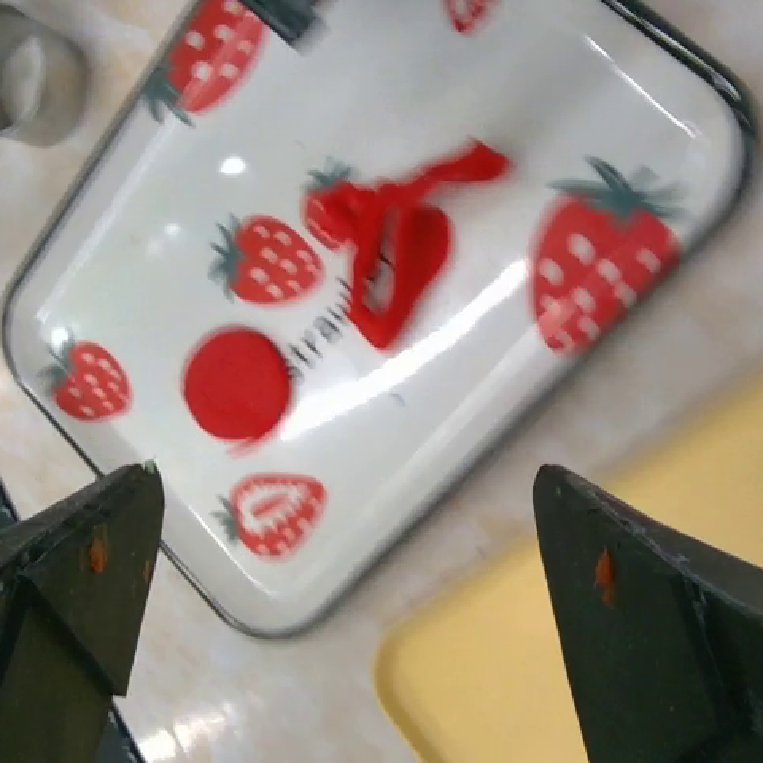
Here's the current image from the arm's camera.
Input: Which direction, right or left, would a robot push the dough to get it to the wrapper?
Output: left
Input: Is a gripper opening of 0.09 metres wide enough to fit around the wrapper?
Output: yes
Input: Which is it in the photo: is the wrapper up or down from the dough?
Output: down
